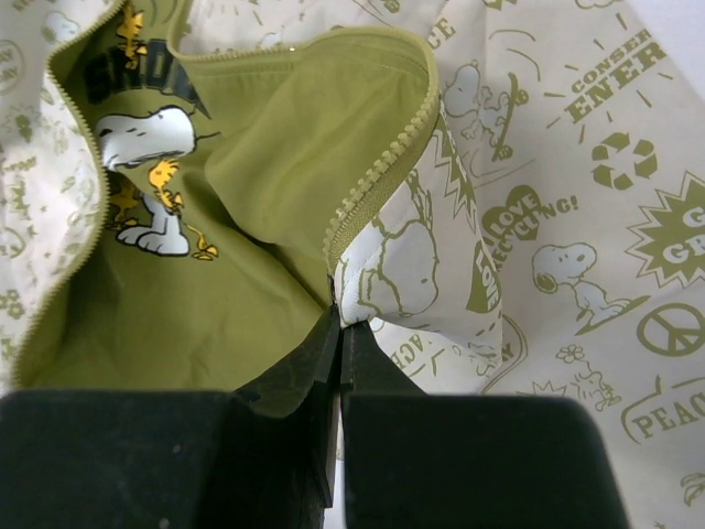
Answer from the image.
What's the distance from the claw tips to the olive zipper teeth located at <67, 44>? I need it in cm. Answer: 34 cm
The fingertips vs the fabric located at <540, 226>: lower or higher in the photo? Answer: lower
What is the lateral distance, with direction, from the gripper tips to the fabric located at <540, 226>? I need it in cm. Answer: 14 cm right
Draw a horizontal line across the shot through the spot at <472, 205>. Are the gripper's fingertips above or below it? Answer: below
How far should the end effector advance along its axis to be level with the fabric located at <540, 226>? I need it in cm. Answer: 15 cm
